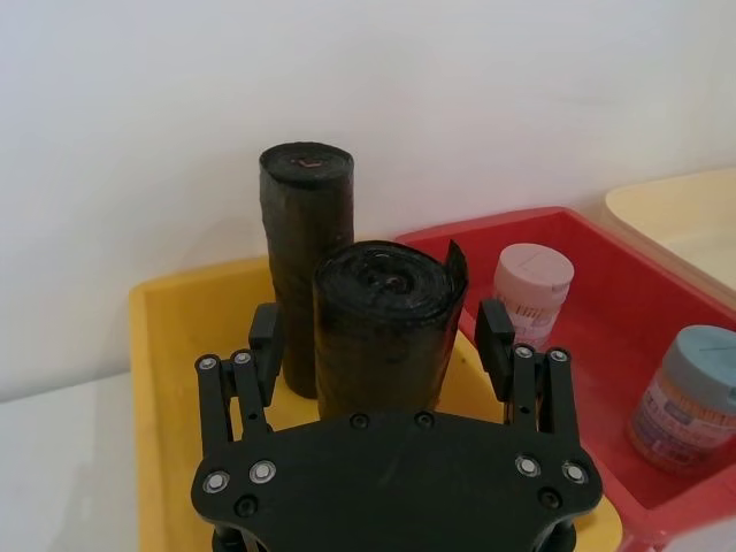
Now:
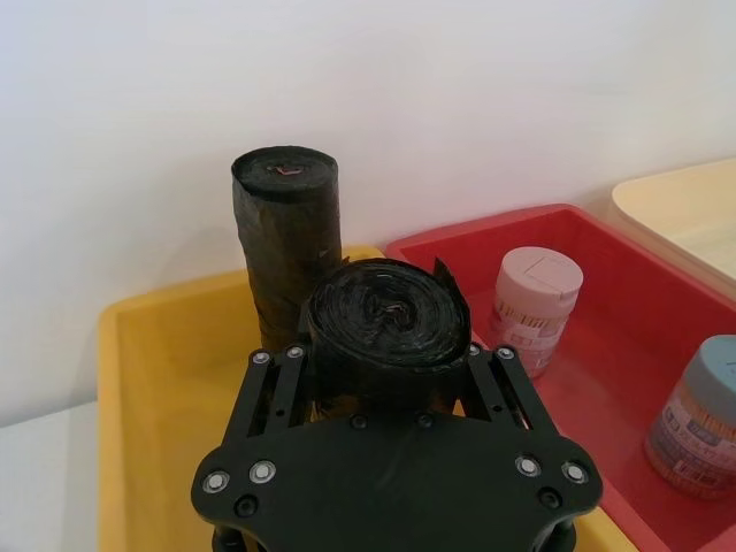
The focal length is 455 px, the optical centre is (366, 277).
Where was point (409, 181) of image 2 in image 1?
[416, 179]
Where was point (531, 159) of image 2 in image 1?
[530, 163]
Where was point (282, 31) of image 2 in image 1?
[306, 39]
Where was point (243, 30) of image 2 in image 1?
[271, 37]
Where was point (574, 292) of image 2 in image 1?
[565, 285]
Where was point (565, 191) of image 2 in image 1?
[561, 194]
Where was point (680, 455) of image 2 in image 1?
[657, 435]
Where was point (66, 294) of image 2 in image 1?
[99, 273]
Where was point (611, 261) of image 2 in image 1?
[602, 260]
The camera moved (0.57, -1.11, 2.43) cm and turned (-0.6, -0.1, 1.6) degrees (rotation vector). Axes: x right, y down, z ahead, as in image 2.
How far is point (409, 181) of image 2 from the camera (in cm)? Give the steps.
Match in image 1: (416, 179)
Lens distortion: small
With the camera's turn undone = (416, 179) rotated by (0.6, 0.1, -1.6) degrees = (414, 173)
Disparity in y = 173 - 181 = -8 px, too small to triangulate
Depth by eye: about 32.1 cm
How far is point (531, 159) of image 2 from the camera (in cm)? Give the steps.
Match in image 1: (530, 163)
Lens distortion: small
With the camera's turn undone = (530, 163) rotated by (0.6, 0.1, -1.6) degrees = (528, 153)
Disparity in y = 153 - 159 = -6 px, too small to triangulate
Depth by eye: about 36.0 cm
